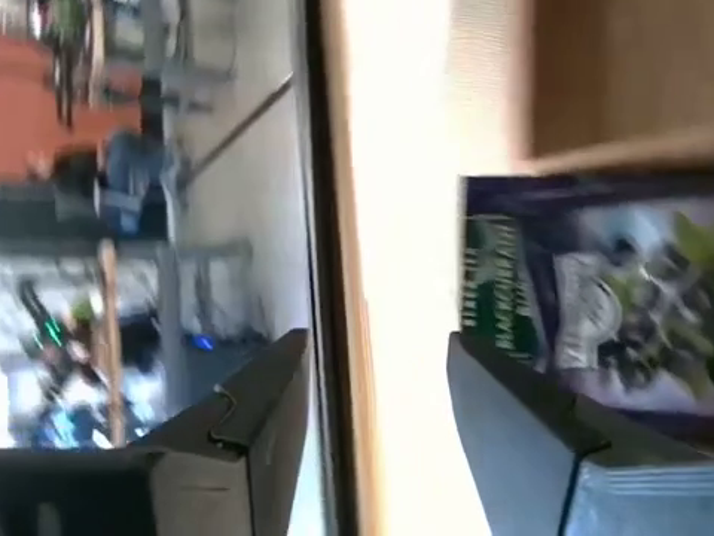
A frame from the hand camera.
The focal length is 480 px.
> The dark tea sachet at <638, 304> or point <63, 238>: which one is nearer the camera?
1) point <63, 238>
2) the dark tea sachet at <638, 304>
2
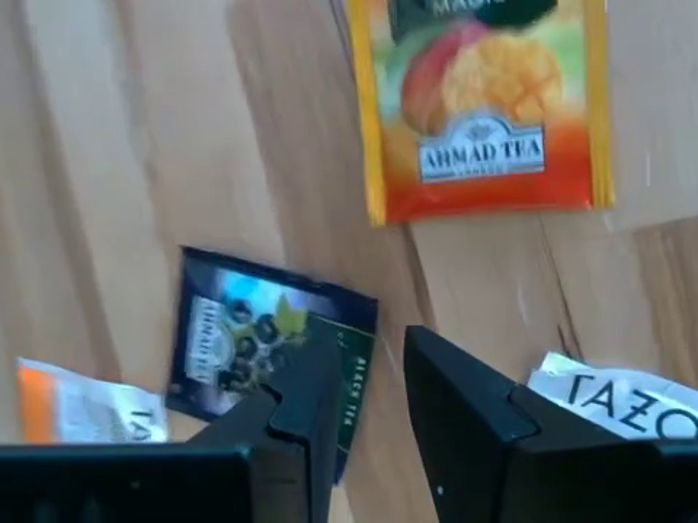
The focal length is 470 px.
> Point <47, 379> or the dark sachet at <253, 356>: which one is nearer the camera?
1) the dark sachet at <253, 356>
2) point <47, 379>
1
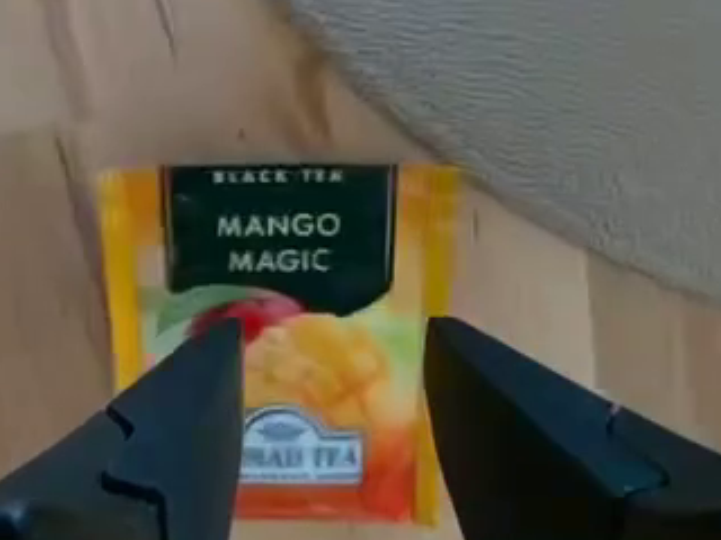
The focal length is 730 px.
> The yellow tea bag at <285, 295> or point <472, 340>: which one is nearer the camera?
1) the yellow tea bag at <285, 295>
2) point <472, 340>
2
